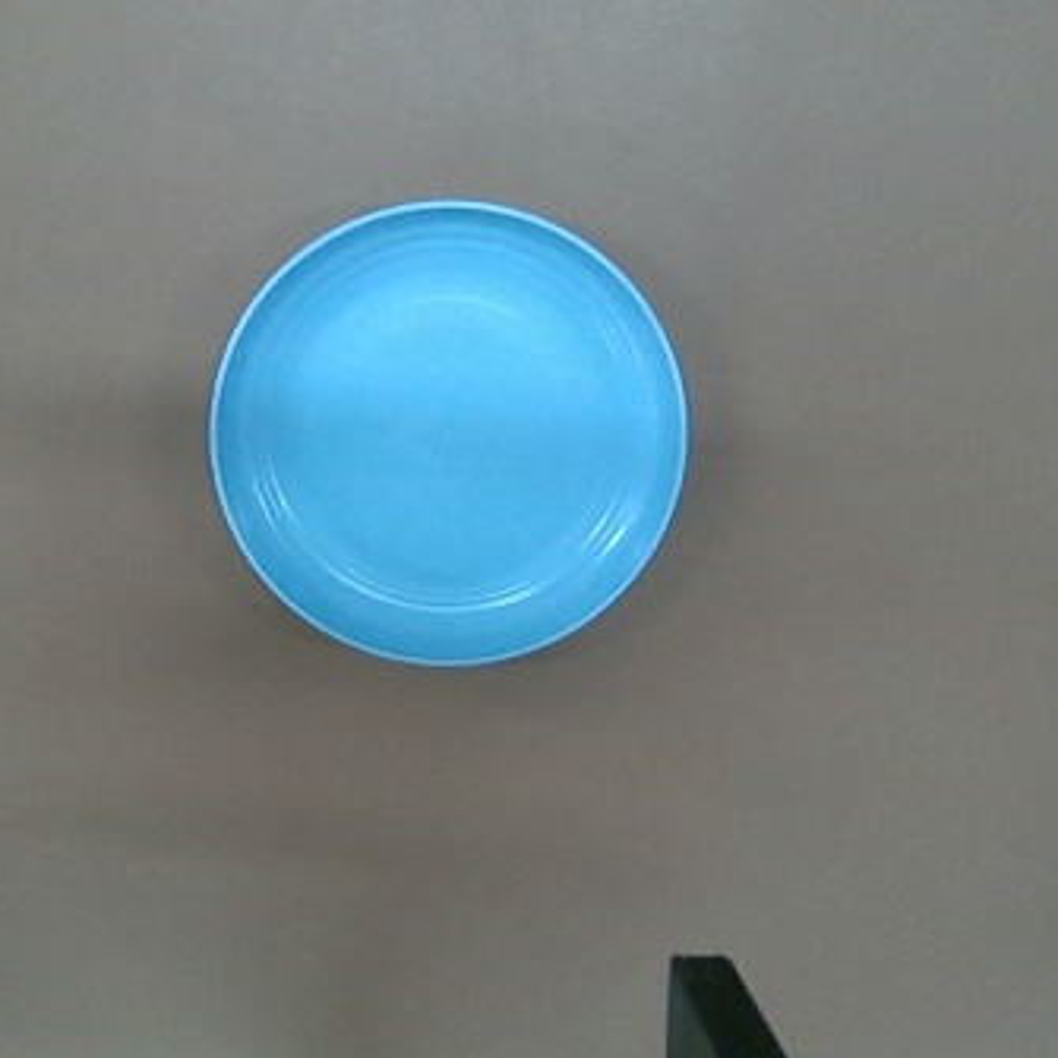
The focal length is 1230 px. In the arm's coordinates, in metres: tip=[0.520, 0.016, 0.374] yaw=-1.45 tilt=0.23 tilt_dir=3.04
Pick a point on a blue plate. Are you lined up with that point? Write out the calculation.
Blue plate: pixel (446, 408)
Going straight down, the gripper lands at: (408, 389)
Error right in the image ~ 0.016 m
Error up in the image ~ -0.008 m
Image right, in the arm's axes = (cos(yaw), sin(yaw)) = (cos(-1.45), sin(-1.45)) = (0.121, -0.993)
Image up, in the arm's axes = (-sin(yaw), cos(yaw)) = (0.993, 0.121)
Move = error right * image right + error up * image up = 0.016 * (0.121, -0.993) + (-0.008) * (0.993, 0.121) = (-0.006, -0.017) m
Goal = tip + move = (0.520, 0.016) + (-0.006, -0.017) = (0.514, -0.001) m
Distance to move = sqrt((-0.006)**2 + (-0.017)**2) = 0.018 m
Lined up (within 0.02 m)? 0.018 < 0.02, so yes
